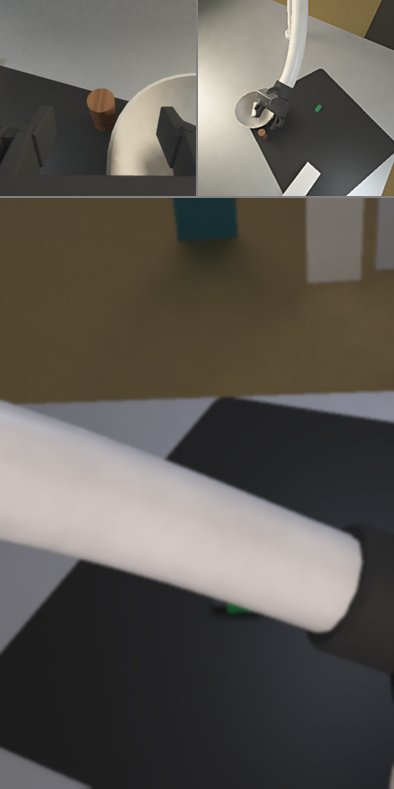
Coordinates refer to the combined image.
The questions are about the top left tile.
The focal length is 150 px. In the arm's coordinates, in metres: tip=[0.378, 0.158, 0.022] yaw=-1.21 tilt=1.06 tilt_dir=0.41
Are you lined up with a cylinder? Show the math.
Cylinder: pixel (102, 109)
Going straight down, the gripper lands at: (111, 147)
Gap right in the image: about -0.006 m
Gap up in the image: about 0.019 m
Image right, in the arm's axes = (cos(yaw), sin(yaw)) = (cos(-1.21), sin(-1.21)) = (0.353, -0.936)
Image up, in the arm's axes = (-sin(yaw), cos(yaw)) = (0.936, 0.353)
Move = gap right * image right + gap up * image up = -0.006 * (0.353, -0.936) + 0.019 * (0.936, 0.353) = (0.016, 0.012) m
New position = tip + move = (0.378, 0.158) + (0.016, 0.012) = (0.394, 0.170) m
Length of the move = sqrt(0.016^2 + 0.012^2) = 0.02000 m
Lined up (within 0.02 m)? 0.02000 >= 0.02, so no
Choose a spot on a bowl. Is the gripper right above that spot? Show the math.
Bowl: pixel (191, 104)
Going straight down, the gripper lands at: (111, 147)
Gap right in the image: about 0.083 m
Gap up in the image: about 0.037 m
Image right, in the arm's axes = (cos(yaw), sin(yaw)) = (cos(-1.21), sin(-1.21)) = (0.353, -0.936)
Image up, in the arm's axes = (-sin(yaw), cos(yaw)) = (0.936, 0.353)
Move = gap right * image right + gap up * image up = 0.083 * (0.353, -0.936) + 0.037 * (0.936, 0.353) = (0.064, -0.065) m
New position = tip + move = (0.378, 0.158) + (0.064, -0.065) = (0.442, 0.093) m
Length of the move = sqrt(0.064^2 + (-0.065)^2) = 0.091 m
Lined up (within 0.02 m)? 0.091 >= 0.02, so no
